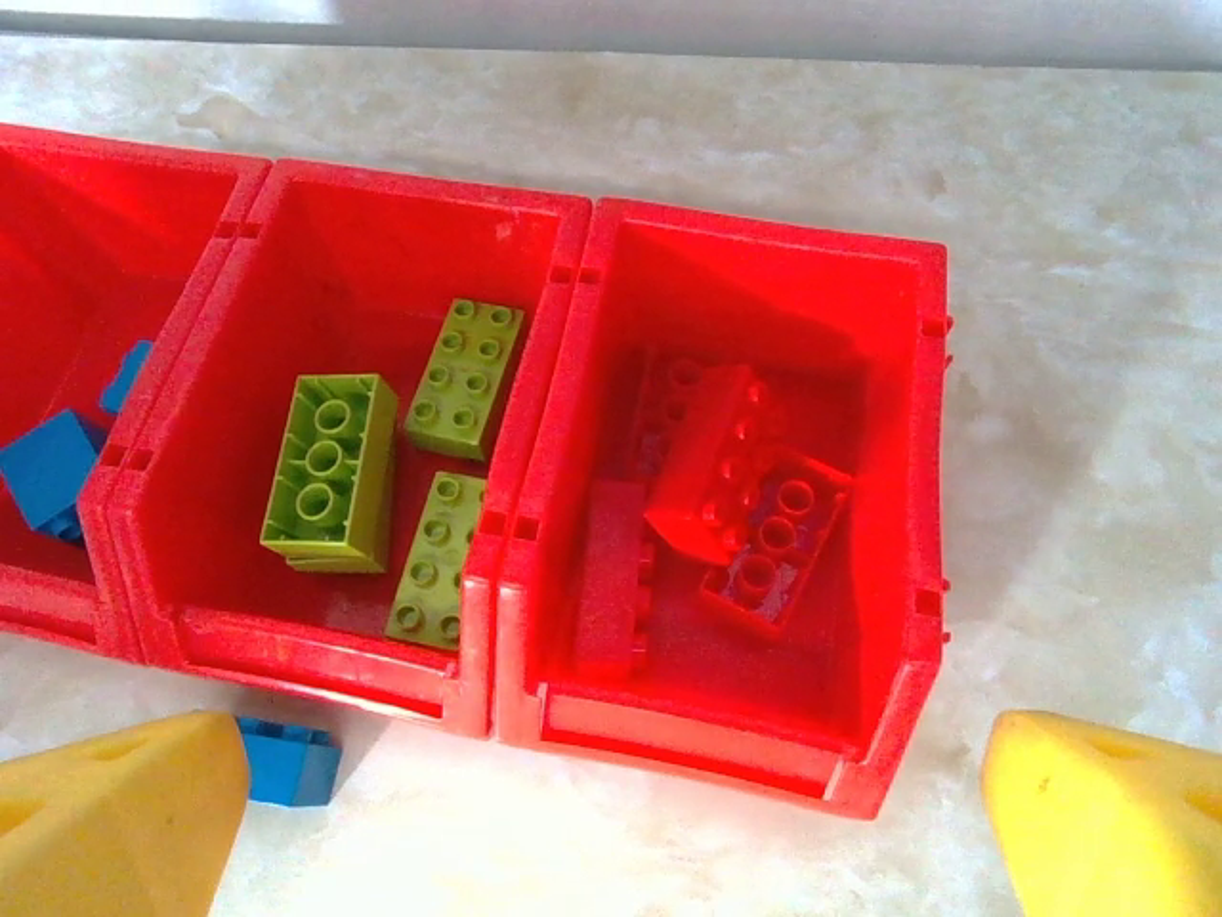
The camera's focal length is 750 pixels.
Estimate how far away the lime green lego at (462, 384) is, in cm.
31.5
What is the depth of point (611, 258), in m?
0.252
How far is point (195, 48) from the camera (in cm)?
41.7
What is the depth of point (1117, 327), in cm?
32.4
